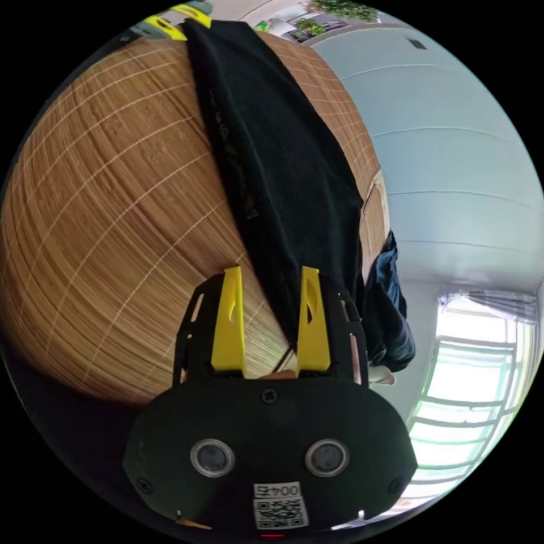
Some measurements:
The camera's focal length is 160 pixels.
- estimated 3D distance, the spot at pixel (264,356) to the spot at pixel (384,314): 64.8 centimeters
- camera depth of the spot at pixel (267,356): 36.6 centimeters
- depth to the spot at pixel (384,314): 66.2 centimeters
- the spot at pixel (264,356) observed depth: 36.1 centimeters
